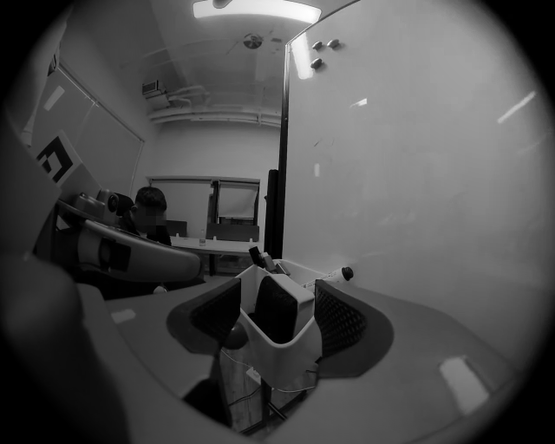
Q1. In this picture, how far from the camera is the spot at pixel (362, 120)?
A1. approx. 125 mm

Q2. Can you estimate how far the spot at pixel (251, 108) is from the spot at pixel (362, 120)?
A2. approx. 2333 mm

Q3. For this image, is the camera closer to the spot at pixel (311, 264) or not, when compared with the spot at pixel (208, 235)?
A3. yes

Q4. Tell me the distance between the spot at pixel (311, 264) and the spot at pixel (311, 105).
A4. approx. 271 mm

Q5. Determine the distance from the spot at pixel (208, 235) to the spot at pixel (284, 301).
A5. approx. 2054 mm

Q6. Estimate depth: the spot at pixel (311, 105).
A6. approx. 190 mm

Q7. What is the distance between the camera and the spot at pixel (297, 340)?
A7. approx. 77 mm

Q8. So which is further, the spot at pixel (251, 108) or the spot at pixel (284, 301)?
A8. the spot at pixel (251, 108)

